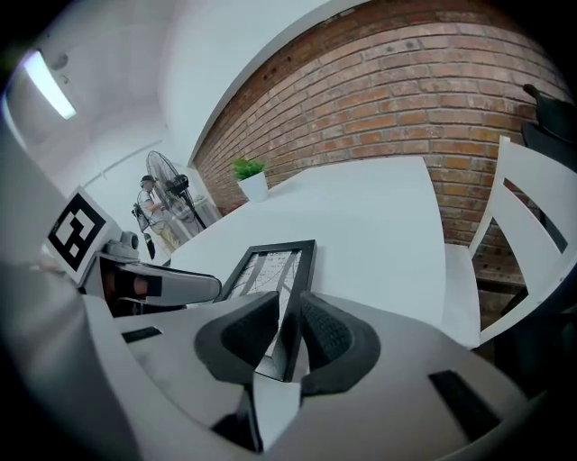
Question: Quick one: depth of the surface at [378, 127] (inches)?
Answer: 16.9 inches

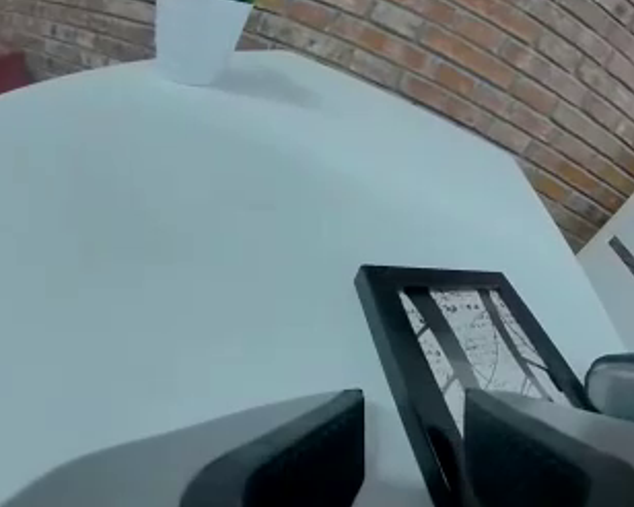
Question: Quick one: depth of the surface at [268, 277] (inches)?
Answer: 6.6 inches

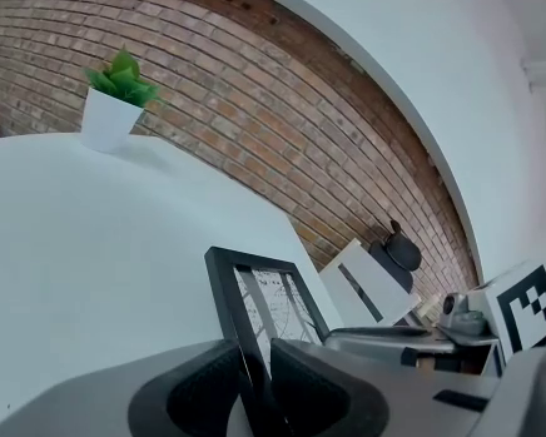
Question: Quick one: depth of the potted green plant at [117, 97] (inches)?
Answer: 8.9 inches

